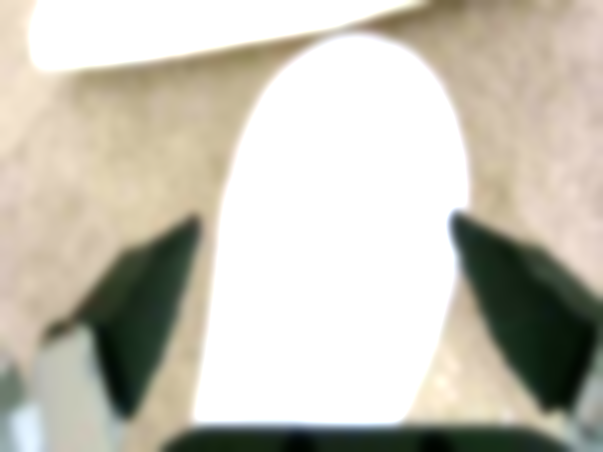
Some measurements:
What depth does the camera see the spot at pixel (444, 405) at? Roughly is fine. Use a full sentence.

Looking through the camera, the spot at pixel (444, 405) is about 6 inches away.

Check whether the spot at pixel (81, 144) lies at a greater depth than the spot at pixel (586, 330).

yes

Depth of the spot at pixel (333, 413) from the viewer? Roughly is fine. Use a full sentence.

The picture puts the spot at pixel (333, 413) at a depth of 6 inches.

